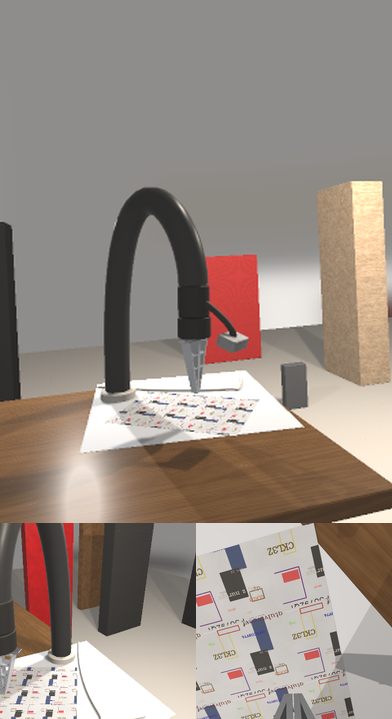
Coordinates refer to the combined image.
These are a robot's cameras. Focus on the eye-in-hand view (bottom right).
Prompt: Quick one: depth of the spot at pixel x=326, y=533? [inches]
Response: ~6.1 in.

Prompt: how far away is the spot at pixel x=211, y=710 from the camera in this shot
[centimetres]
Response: ~20.3 cm.

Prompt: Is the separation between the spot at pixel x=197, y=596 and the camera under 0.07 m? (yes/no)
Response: No.

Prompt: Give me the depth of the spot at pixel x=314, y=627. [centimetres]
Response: ~17.9 cm.

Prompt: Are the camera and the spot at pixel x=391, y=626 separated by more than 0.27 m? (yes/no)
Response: No.

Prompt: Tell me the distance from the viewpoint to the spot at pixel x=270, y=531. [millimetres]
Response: ~152 mm.

